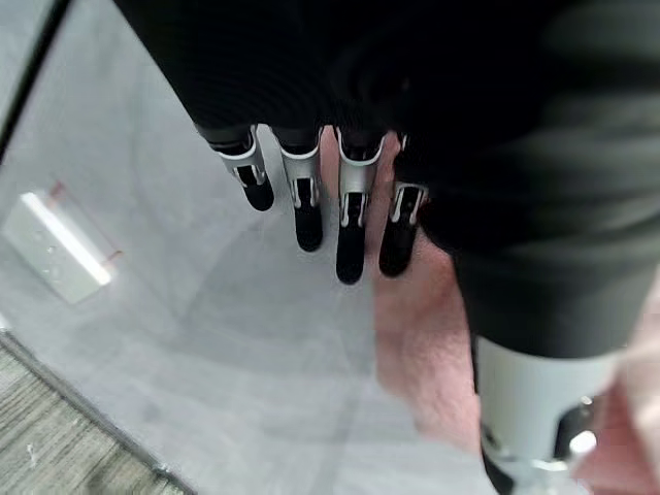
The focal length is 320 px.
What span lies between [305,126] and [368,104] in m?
0.022

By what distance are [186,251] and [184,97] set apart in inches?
6.64

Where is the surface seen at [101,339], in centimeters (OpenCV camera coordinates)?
(-27.3, 8.5, 37.7)

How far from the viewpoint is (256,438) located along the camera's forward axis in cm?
34.9

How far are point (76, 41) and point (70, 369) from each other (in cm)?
50.0

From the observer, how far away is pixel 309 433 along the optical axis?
29.5 cm

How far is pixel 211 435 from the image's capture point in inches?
15.78

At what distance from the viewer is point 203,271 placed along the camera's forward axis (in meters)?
0.234

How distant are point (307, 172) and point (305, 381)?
17.5 cm

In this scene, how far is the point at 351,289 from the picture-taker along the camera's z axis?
0.187 metres

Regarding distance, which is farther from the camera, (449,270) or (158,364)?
(158,364)

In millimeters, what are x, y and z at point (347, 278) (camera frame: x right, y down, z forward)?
(6, 7, 171)

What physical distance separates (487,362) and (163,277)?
252 millimetres

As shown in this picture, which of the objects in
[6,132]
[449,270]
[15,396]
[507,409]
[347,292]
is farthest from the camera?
[15,396]

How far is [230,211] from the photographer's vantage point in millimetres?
193

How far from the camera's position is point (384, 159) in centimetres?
13.9

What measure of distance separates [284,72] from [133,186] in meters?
0.195

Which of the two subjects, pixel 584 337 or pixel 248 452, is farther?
pixel 248 452

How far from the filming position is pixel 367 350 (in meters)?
0.207

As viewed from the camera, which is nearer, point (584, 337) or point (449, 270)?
point (584, 337)

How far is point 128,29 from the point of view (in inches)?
5.96

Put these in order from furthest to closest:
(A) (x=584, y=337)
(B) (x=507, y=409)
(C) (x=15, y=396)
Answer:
(C) (x=15, y=396) → (B) (x=507, y=409) → (A) (x=584, y=337)

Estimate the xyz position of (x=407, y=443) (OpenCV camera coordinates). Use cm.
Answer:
(5.3, 13.3, 24.2)
